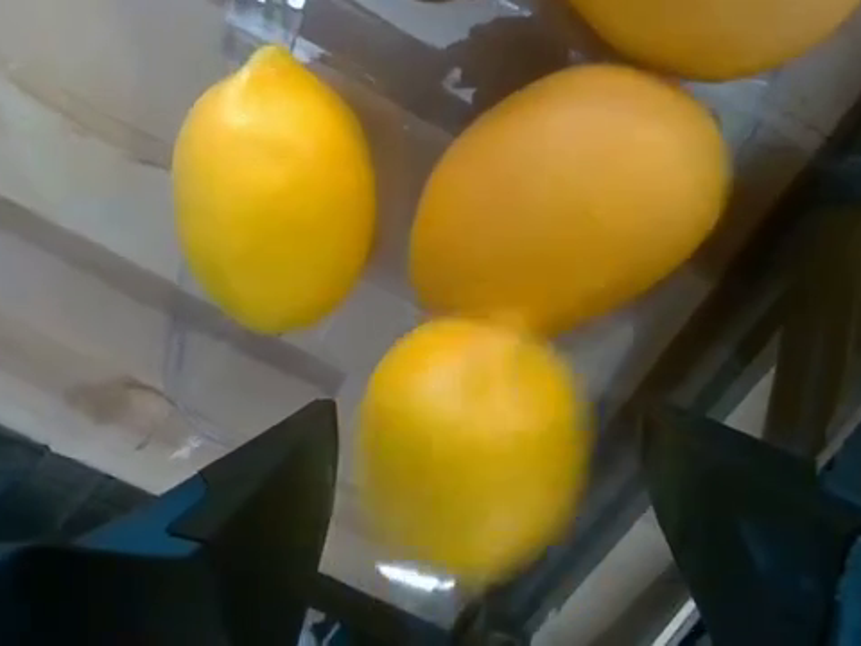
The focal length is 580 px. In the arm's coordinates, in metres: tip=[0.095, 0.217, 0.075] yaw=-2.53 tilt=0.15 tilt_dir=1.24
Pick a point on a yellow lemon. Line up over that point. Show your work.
Yellow lemon: pixel (469, 440)
Going straight down, the gripper lands at: (502, 373)
Offset right in the picture ≈ -0.006 m
Offset up in the picture ≈ -0.013 m
Picture right, in the arm's axes = (cos(yaw), sin(yaw)) = (cos(-2.53), sin(-2.53)) = (-0.819, -0.574)
Picture up, in the arm's axes = (-sin(yaw), cos(yaw)) = (0.574, -0.819)
Move = offset right · picture right + offset up · picture up = -0.006 · (-0.819, -0.574) + (-0.013) · (0.574, -0.819) = (-0.003, 0.014) m
Target = tip + move = (0.095, 0.217) + (-0.003, 0.014) = (0.092, 0.231) m
Distance to move = √((-0.003)² + 0.014²) = 0.014 m
Lined up to begin with (within 0.02 m)? 0.014 < 0.02, so yes
